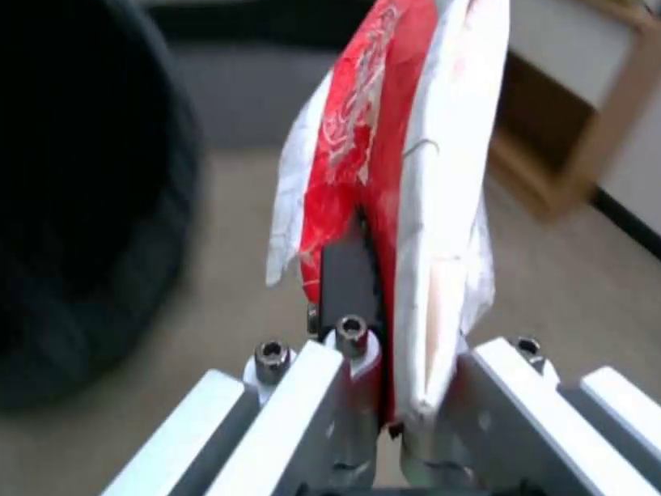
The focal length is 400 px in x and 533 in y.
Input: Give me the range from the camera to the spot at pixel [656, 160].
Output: ~113.5 cm.
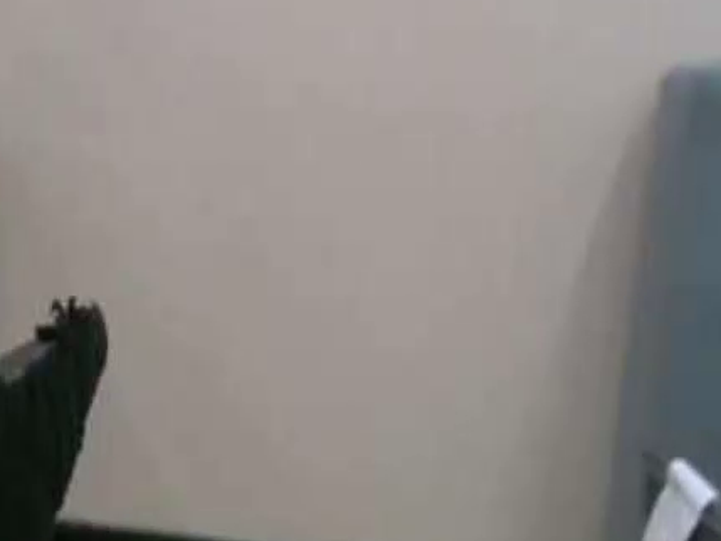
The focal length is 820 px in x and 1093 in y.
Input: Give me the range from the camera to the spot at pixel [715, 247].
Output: ~87.6 cm.
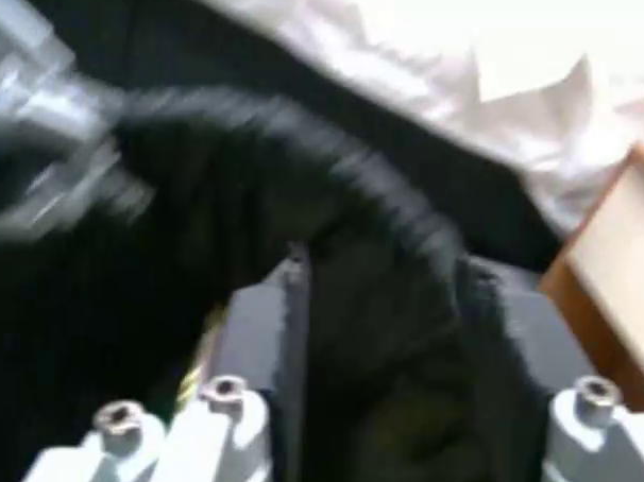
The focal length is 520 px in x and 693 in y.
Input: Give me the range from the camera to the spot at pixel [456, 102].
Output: ~68.2 cm.
